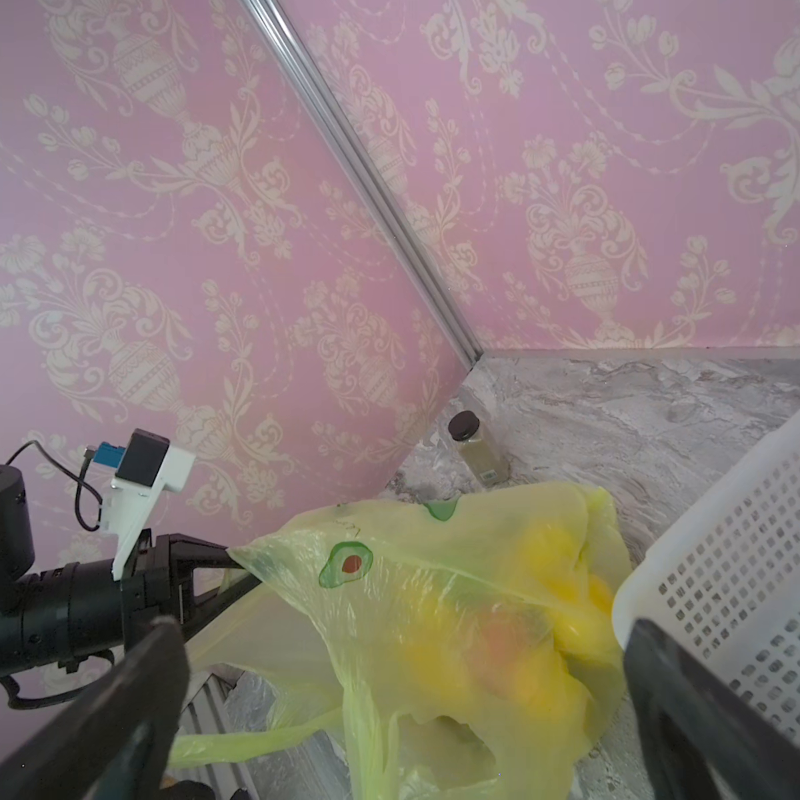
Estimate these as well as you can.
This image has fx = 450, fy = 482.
Measure the sideways offset of the plastic bag located at 450,589 from the jaws.
1. 0.04 metres right 2. 0.04 metres left
1
Is the plastic bag located at 450,589 beyond where the jaws end up after a 0.3 metres advance along their pointing direction?
1. Yes 2. No
2
